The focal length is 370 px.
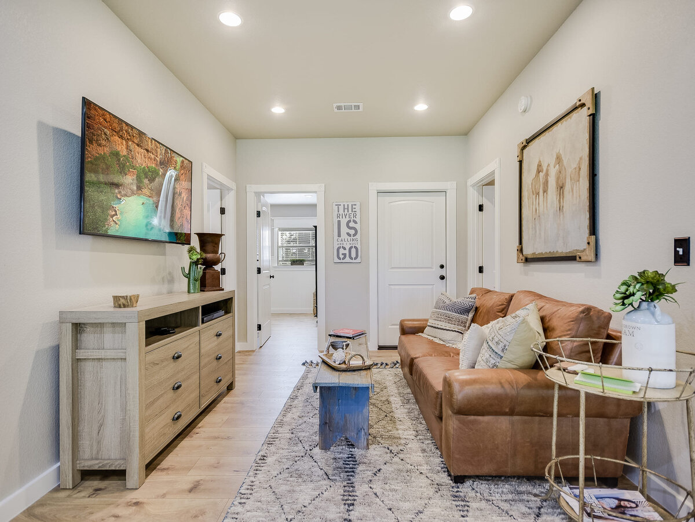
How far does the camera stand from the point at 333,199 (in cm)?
445

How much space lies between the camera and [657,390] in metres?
1.28

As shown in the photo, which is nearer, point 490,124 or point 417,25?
point 417,25

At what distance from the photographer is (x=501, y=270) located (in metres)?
3.39

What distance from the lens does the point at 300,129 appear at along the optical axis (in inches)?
164

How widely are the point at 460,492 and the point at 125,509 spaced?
4.97ft

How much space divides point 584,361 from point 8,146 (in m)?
2.75

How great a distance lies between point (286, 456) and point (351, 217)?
9.51ft

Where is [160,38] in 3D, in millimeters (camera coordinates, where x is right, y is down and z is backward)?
(-1268, -1503, -2494)

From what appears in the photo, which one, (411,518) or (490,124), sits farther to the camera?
(490,124)

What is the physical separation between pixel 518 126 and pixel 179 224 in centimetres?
284

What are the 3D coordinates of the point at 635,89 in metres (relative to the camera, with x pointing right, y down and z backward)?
(1.37, -0.82, -1.76)

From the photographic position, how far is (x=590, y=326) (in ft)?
5.83

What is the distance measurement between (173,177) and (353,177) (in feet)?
7.26

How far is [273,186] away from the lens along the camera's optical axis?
176 inches

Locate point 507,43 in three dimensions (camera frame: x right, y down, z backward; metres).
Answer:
(1.11, -1.51, -2.56)

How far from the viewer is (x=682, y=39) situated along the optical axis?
150 centimetres

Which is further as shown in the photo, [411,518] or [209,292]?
[209,292]

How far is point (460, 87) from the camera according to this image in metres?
3.21

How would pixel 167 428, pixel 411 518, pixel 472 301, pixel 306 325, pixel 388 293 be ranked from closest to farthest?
pixel 411 518
pixel 167 428
pixel 472 301
pixel 388 293
pixel 306 325

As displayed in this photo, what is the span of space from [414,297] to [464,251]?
820 millimetres

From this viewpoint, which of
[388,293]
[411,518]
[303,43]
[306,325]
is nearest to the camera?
[411,518]

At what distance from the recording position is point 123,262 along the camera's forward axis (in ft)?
7.61
